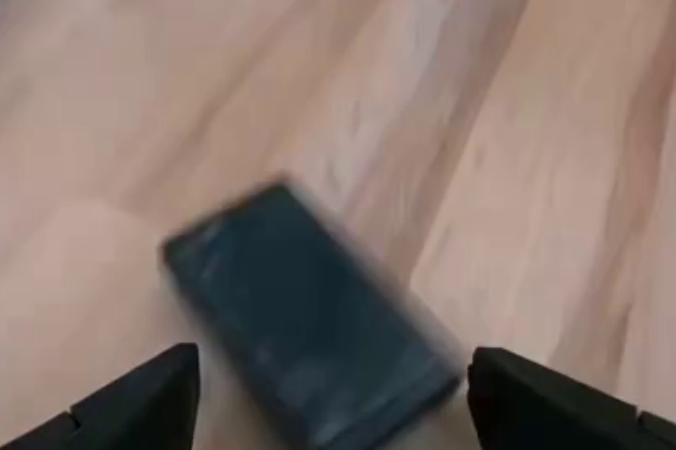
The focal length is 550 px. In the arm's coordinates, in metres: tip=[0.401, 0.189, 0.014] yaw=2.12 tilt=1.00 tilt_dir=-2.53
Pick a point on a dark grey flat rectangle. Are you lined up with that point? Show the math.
Dark grey flat rectangle: pixel (310, 366)
Going straight down, the gripper lands at: (332, 364)
Error right in the image ≈ -0.004 m
Error up in the image ≈ -0.006 m
Image right, in the arm's axes = (cos(yaw), sin(yaw)) = (cos(2.12), sin(2.12)) = (-0.522, 0.853)
Image up, in the arm's axes = (-sin(yaw), cos(yaw)) = (-0.853, -0.522)
Move = error right × image right + error up × image up = -0.004 × (-0.522, 0.853) + (-0.006) × (-0.853, -0.522) = (0.007, 0.000) m
New position = tip + move = (0.401, 0.189) + (0.007, 0.000) = (0.408, 0.189) m
Distance to move = √(0.007² + 0.000²) = 0.007 m
Lined up (within 0.02 m)? 0.007 < 0.02, so yes
